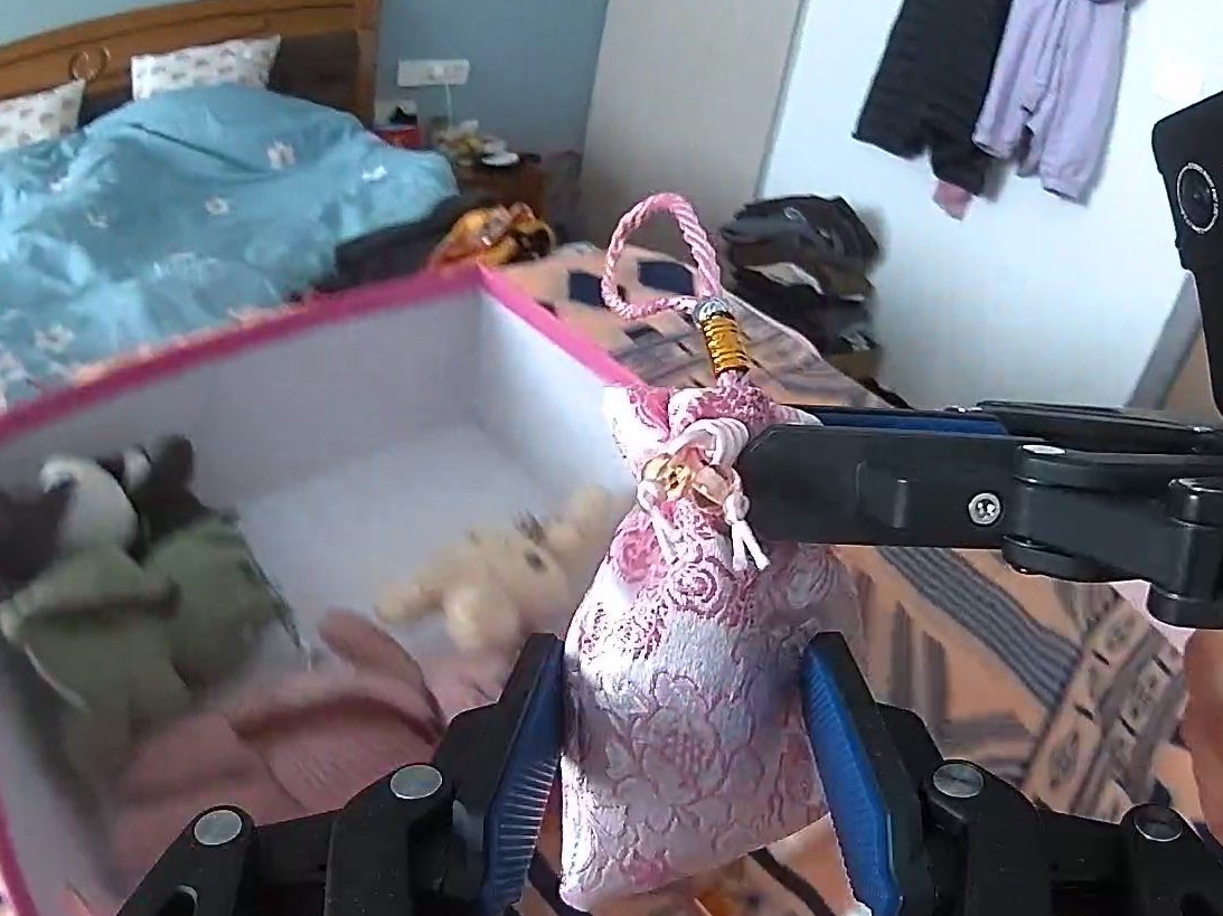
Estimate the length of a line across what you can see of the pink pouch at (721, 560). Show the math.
True size: about 4.1 cm
Opposite edges: (609, 550), (847, 573)
Size in the image = sqrt((847 - 609)^2 + (573 - 550)^2) = 239 px
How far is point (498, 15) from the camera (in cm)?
185.8
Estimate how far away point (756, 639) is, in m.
0.11
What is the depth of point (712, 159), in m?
1.99
